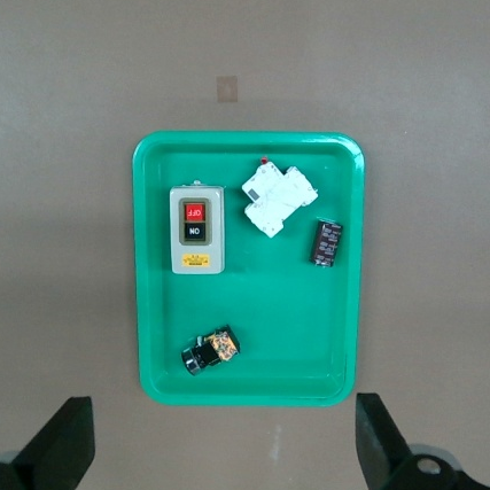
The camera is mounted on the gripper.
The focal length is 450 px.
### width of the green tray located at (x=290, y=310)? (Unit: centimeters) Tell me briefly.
Somewhere near 26.2 cm.

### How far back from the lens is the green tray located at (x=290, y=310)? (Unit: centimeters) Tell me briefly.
55.7 cm, roughly.

